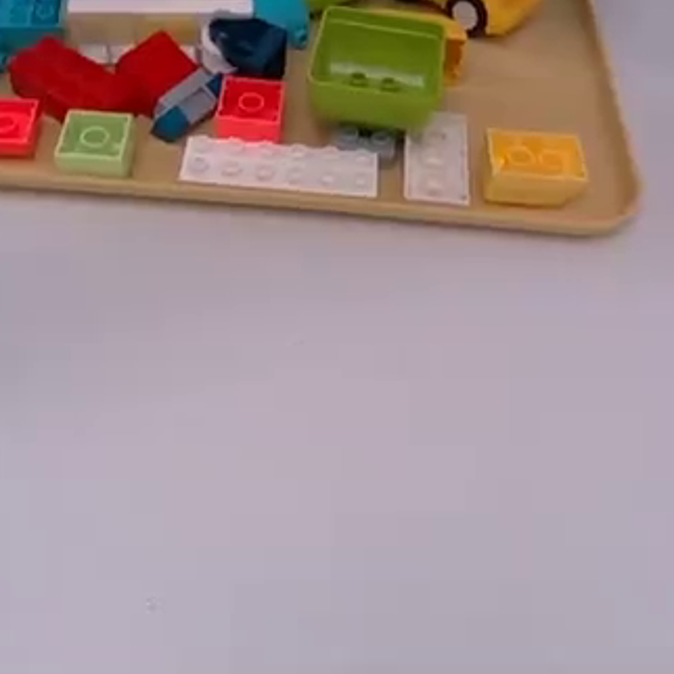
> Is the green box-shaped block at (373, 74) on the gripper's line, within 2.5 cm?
Nope.
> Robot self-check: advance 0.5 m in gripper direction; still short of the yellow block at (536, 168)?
Nope.
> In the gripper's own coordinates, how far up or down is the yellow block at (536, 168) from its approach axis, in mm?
In the tool frame, the vertical correction needed to align with the yellow block at (536, 168) is 50 mm down.
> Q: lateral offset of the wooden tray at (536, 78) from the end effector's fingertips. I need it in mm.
For the wooden tray at (536, 78): 135 mm to the right.
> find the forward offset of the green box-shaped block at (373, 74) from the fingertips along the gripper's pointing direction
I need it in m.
Roughly 0.370 m ahead of the tips.
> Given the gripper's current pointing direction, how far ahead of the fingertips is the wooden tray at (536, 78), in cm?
The wooden tray at (536, 78) is 41.3 cm ahead.
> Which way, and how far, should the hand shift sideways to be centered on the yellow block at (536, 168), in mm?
About 113 mm to the right.
